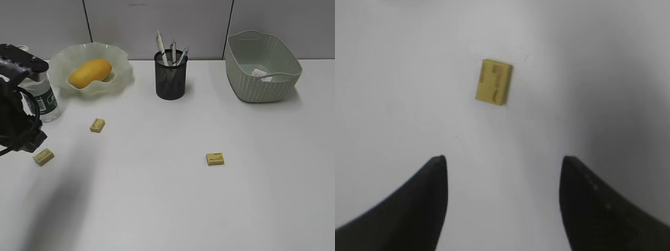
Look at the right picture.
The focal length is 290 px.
Tell me the distance from the viewpoint to the eraser seen at (x=494, y=82). -> 21 centimeters
What width must the gripper clear to close on the eraser seen at (x=494, y=82)? -> 2 centimeters
Length of the straight line joining the eraser seen at (x=494, y=82) and the desk seen at (x=502, y=170)? -> 7 centimeters
